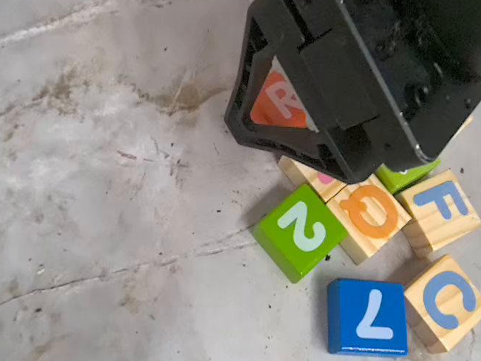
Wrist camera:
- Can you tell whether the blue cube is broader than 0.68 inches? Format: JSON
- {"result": true}
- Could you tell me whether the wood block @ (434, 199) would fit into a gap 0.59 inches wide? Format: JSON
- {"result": false}
